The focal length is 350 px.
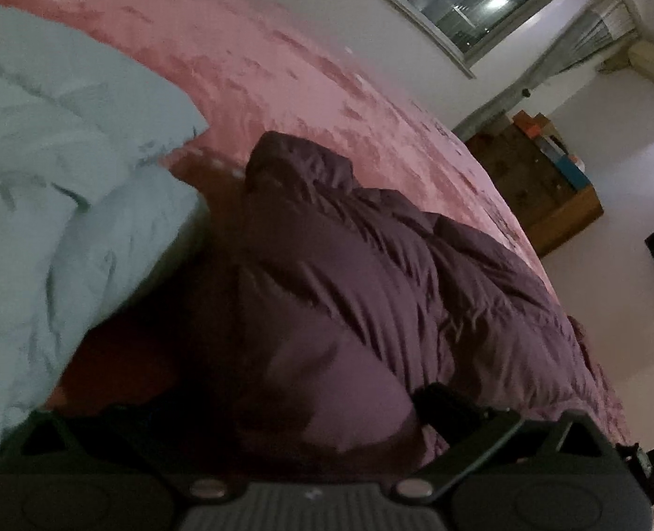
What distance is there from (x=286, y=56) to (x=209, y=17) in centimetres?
14.6

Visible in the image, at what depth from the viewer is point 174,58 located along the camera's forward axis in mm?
297

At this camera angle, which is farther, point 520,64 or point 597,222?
point 520,64

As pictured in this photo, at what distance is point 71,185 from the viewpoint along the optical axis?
0.298 feet

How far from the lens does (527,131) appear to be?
74.90 inches

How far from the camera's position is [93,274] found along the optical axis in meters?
0.09

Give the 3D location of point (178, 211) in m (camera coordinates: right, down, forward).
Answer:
(-0.059, -0.023, 0.130)

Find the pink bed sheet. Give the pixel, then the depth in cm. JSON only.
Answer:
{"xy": [315, 84], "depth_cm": 48.4}

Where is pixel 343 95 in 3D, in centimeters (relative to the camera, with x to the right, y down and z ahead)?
(2.9, -28.3, 53.0)

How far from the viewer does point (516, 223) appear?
1.06 meters

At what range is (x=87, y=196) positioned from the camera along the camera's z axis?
0.09 m

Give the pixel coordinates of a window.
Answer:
[455, 3]

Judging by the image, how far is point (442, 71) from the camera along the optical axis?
2060mm

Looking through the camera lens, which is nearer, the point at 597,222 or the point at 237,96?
the point at 237,96

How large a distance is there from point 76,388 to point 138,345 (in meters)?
0.04

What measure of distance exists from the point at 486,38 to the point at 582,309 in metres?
1.92

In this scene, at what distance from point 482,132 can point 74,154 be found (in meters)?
2.69

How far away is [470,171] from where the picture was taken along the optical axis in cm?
95.7

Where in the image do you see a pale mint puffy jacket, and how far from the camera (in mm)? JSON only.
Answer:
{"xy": [34, 186], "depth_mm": 81}

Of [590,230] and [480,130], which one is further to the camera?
[480,130]

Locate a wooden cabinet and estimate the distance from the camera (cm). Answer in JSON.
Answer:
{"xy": [545, 182], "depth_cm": 167.6}
